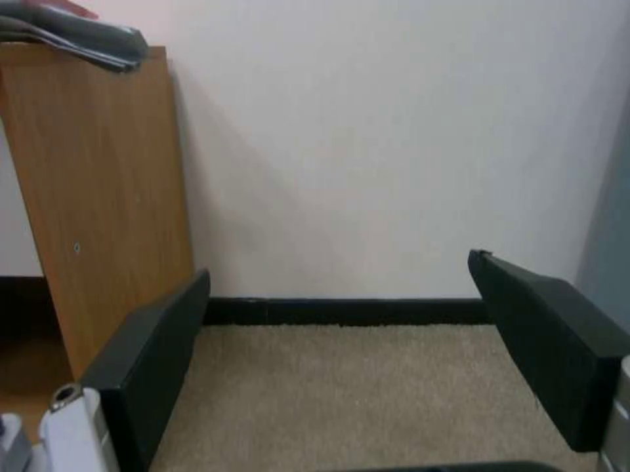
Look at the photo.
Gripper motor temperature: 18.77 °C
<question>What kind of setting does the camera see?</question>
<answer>It is an indoor room with a beige carpet and a plain pale wall with a black baseboard.</answer>
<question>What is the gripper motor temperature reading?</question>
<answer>18.77 °C</answer>
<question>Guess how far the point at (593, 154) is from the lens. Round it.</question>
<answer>Around 60cm.</answer>
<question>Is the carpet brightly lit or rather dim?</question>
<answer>Rather dim</answer>
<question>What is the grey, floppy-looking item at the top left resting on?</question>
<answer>A brown wooden piece of furniture</answer>
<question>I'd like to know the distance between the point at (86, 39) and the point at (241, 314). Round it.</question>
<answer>Around 50cm.</answer>
